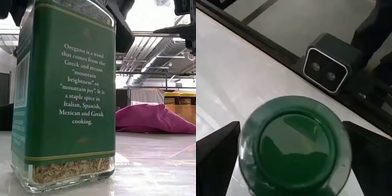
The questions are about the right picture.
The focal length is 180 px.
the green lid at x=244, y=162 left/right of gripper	left
